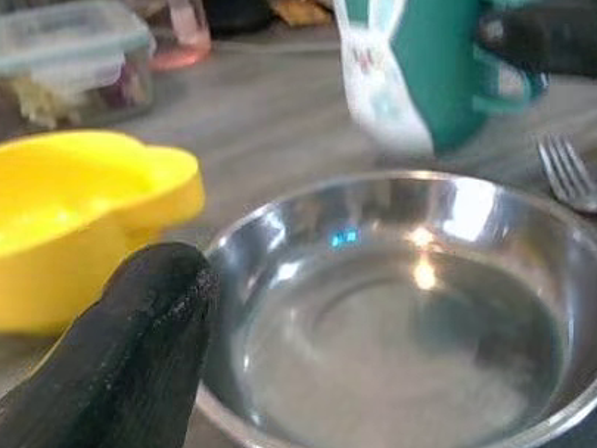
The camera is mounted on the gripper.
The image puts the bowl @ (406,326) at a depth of 0.23 metres.
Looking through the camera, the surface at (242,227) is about 0.25 metres away.
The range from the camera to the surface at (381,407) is 0.20 metres.
